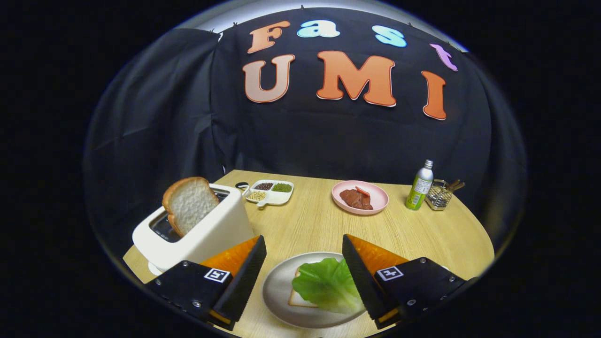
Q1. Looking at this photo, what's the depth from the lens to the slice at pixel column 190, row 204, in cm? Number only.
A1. 16.7

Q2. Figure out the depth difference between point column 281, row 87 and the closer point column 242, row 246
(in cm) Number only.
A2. 52.0

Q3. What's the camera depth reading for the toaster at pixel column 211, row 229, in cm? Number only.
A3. 15.9

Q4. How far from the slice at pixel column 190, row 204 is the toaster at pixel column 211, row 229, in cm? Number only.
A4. 5.3

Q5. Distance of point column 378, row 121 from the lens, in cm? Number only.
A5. 59.5

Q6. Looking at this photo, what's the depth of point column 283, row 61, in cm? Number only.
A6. 55.5

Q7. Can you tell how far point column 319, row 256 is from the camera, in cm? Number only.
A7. 26.2

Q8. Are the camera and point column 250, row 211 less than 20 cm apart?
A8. no

